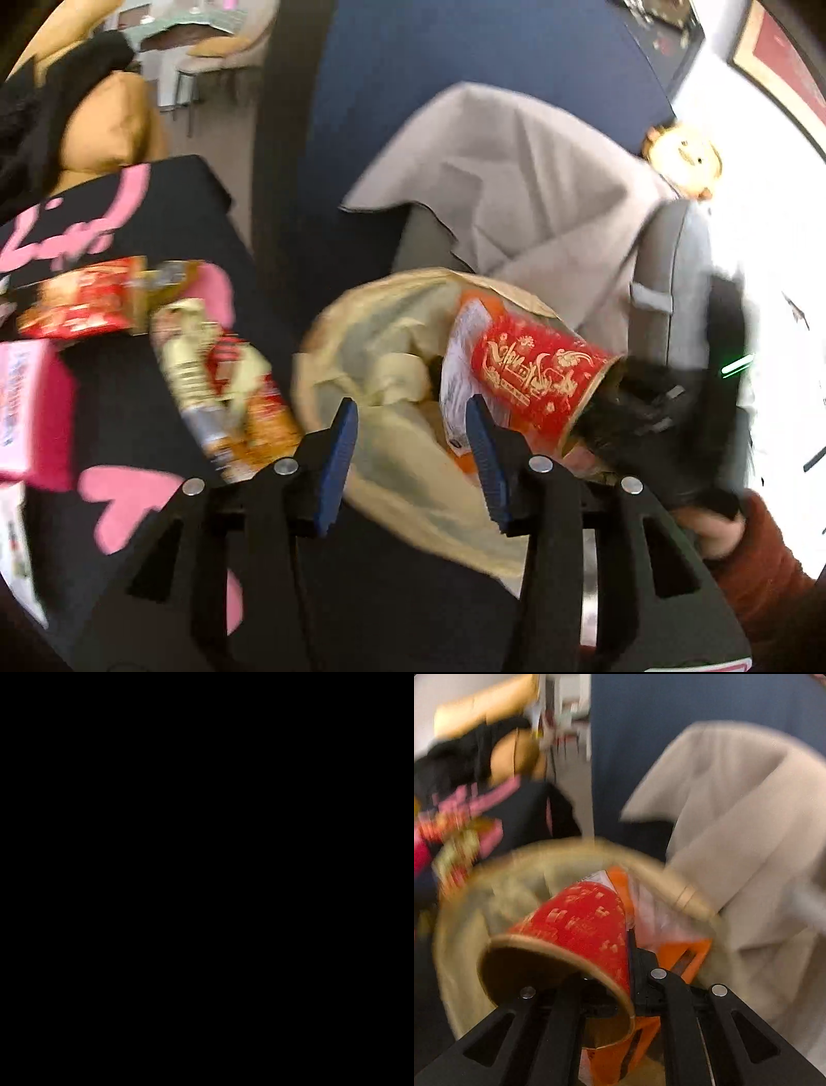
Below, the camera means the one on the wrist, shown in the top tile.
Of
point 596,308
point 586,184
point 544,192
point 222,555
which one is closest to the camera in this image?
point 222,555

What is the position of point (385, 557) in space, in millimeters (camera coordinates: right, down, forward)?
(-13, 115, 131)

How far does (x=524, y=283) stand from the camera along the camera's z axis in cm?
26.9

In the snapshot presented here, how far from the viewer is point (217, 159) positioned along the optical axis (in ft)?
3.92

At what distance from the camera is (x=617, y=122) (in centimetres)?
47.8

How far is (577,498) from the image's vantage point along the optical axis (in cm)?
6.1

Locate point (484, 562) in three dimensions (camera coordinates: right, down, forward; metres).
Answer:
(0.040, 0.125, 0.135)

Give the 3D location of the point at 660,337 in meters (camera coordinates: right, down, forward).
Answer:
(0.231, 0.007, 0.226)

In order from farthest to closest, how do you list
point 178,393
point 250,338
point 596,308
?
point 596,308 > point 250,338 > point 178,393

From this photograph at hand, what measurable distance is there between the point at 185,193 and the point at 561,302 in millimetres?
387

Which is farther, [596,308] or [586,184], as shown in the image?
[596,308]

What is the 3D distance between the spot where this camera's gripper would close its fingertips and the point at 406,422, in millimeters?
37

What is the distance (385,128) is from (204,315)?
295mm

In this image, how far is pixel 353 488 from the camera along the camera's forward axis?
132 mm

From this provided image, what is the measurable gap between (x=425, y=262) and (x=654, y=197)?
310 millimetres

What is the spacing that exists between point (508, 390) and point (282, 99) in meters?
0.48

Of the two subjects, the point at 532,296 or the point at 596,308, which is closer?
the point at 532,296

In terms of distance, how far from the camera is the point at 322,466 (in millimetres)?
79

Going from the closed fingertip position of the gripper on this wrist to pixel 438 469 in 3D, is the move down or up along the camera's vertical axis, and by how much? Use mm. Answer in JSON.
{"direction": "down", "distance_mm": 36}

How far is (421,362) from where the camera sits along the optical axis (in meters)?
0.20

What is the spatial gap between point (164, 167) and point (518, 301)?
419mm

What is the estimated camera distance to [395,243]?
492mm

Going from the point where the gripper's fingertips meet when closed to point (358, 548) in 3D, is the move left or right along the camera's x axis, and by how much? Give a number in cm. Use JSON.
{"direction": "left", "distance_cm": 2.5}

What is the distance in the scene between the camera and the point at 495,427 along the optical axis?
0.10 meters

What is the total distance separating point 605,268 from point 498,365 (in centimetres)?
15.8

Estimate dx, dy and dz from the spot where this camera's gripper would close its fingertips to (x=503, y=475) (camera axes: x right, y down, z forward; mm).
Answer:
(25, 4, -55)

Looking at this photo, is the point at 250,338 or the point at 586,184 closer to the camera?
the point at 250,338
